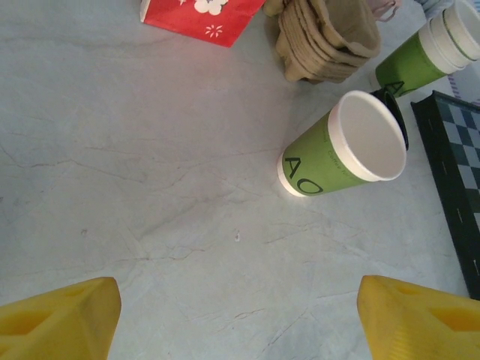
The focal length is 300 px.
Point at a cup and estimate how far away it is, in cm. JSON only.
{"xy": [346, 157], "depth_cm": 24.5}
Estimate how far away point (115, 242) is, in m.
0.24
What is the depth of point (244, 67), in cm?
36.8
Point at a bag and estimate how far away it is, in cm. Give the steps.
Pixel: (217, 22)
Edges: (146, 23), (247, 23)
Size in pixels = 247 - 146 = 101 px
Actual size ≈ 11.1 cm
Depth = focal length * actual size / size in pixels = 300 * 11.1 / 101 = 33.0 cm
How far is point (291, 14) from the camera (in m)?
0.35
